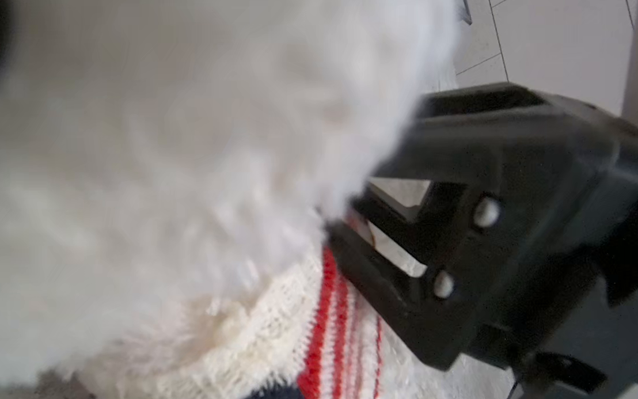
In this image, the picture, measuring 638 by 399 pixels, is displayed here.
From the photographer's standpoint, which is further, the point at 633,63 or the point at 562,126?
the point at 633,63

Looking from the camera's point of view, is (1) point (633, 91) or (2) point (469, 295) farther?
(1) point (633, 91)

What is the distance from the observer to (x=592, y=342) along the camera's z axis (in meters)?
0.111

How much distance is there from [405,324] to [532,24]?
619mm

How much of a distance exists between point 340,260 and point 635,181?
0.236 feet

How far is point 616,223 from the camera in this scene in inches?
4.27

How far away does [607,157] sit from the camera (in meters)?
0.102

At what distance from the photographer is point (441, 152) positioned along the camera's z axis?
115 mm

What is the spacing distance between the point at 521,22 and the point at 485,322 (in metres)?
0.621

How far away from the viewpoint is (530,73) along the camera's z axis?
2.100ft

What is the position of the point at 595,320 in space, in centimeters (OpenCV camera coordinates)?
(6.6, 2.9, 11.0)

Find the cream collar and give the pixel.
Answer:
[235,350]

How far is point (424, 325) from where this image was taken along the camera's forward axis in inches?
4.92

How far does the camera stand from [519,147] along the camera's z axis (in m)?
0.108

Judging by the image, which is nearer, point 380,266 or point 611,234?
point 611,234

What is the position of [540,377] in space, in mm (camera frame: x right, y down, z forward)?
(61, 48, 120)

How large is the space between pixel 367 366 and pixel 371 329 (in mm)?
13

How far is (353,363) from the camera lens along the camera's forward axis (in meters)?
0.128
